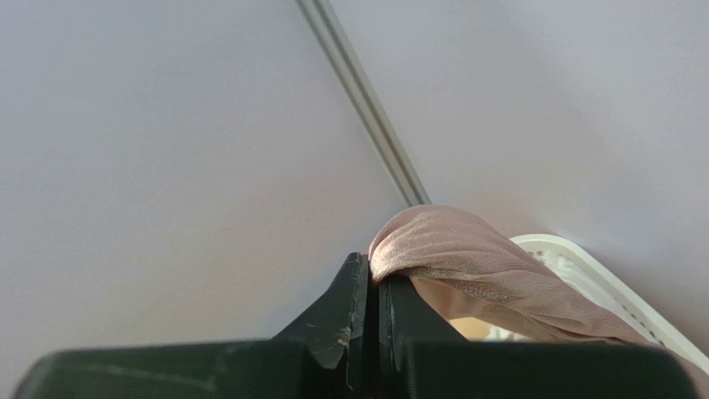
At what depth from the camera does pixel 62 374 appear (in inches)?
1.34

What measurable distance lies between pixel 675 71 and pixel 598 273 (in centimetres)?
22.6

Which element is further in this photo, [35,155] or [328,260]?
[328,260]

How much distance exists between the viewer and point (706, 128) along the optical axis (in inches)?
11.30

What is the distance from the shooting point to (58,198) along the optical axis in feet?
1.818

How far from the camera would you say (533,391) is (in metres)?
0.031

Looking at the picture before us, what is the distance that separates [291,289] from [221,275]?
0.384 ft

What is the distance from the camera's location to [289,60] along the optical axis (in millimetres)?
637

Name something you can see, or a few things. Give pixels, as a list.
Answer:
- bra (463, 265)

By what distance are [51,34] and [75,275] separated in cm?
28.6

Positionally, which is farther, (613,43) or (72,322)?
(72,322)

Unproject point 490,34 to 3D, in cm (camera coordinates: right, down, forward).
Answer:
(12.2, -14.7, 40.4)

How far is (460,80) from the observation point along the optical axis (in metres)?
0.486

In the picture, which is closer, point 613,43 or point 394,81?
point 613,43

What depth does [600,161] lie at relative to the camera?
1.266 feet

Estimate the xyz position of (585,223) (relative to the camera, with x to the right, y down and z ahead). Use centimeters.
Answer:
(24.0, 2.5, 45.6)

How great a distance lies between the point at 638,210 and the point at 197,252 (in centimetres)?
54.6

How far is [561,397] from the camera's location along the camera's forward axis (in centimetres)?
3.1
